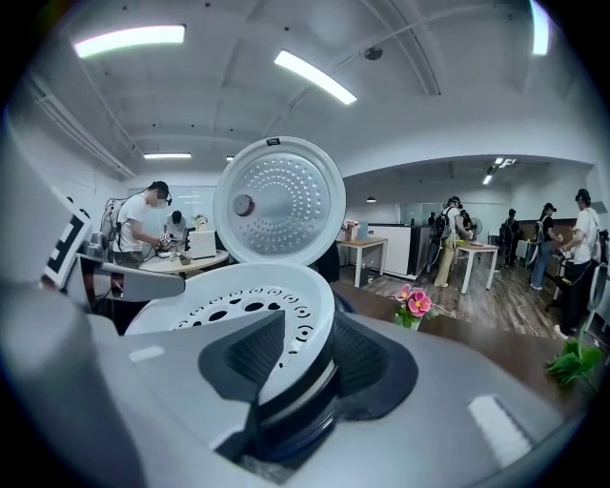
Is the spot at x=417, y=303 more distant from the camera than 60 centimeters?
no

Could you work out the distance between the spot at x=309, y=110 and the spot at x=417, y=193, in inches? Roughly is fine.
about 203 inches

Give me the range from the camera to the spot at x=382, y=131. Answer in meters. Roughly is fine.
about 2.25 meters

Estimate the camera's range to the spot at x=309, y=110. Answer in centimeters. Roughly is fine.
about 261 centimeters

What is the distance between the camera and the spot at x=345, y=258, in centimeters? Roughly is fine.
about 336 centimeters

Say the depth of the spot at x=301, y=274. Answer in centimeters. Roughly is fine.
about 15 centimeters

